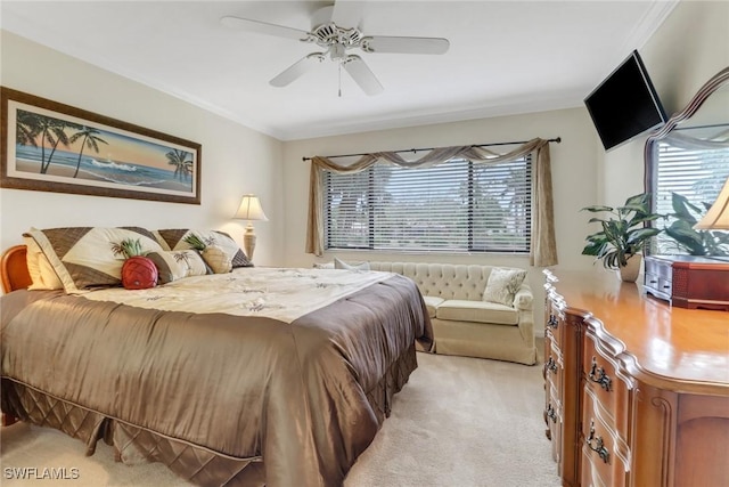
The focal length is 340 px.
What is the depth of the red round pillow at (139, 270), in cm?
225.6
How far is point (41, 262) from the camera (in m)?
2.17
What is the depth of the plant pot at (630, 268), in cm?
193.0
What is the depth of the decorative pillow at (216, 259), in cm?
303.9
